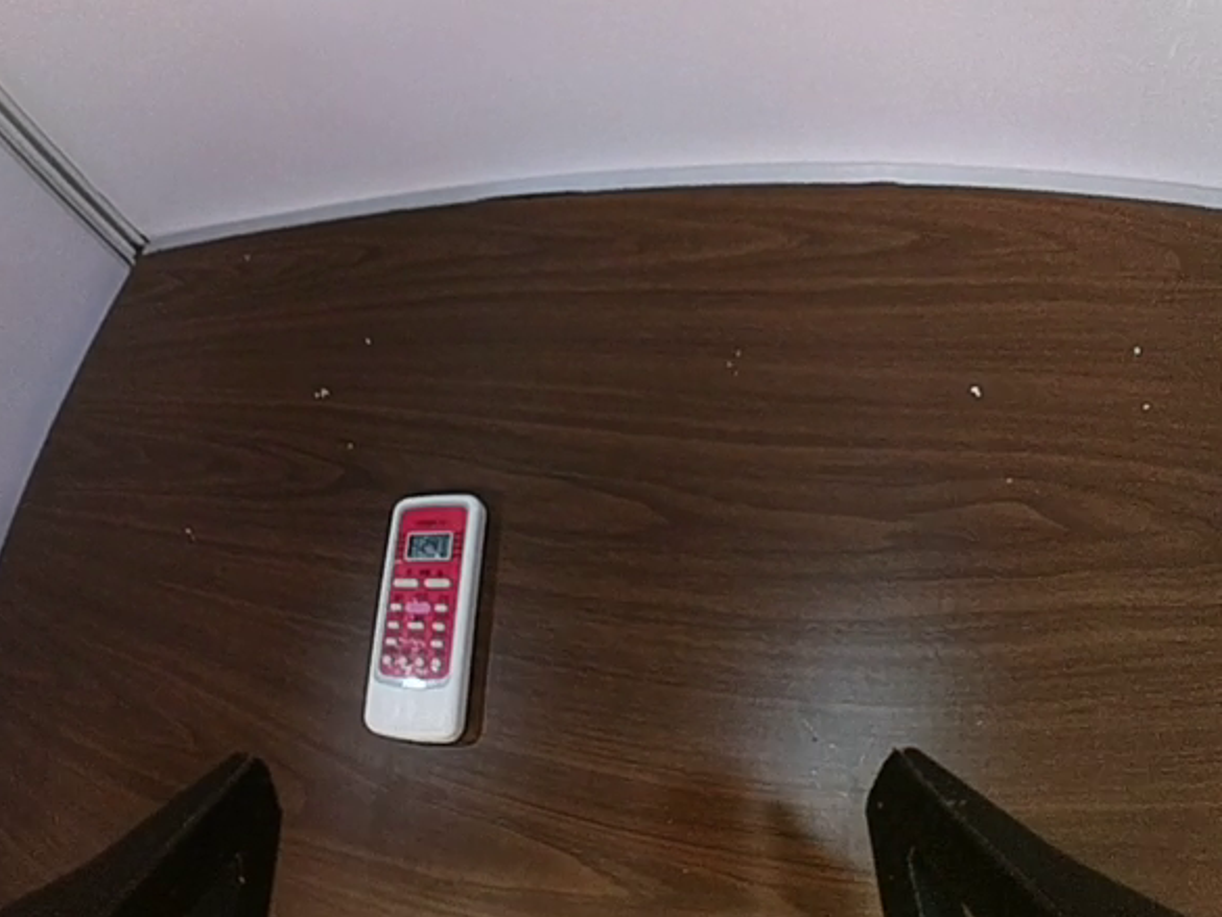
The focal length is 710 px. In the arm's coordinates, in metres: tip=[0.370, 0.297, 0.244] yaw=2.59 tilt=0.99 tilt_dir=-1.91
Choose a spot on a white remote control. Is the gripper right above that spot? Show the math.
White remote control: pixel (416, 702)
Where the gripper would land: (729, 804)
Gap right in the picture ≈ -0.148 m
Gap up in the picture ≈ 0.054 m
Picture right, in the arm's axes = (cos(yaw), sin(yaw)) = (cos(2.59), sin(2.59)) = (-0.852, 0.524)
Picture up, in the arm's axes = (-sin(yaw), cos(yaw)) = (-0.524, -0.852)
Move = gap right · picture right + gap up · picture up = -0.148 · (-0.852, 0.524) + 0.054 · (-0.524, -0.852) = (0.098, -0.124) m
Target = tip + move = (0.370, 0.297) + (0.098, -0.124) = (0.468, 0.173) m
Distance to move = √(0.098² + (-0.124)²) = 0.158 m
Lined up (within 0.02 m)? 0.158 ≥ 0.02, so no
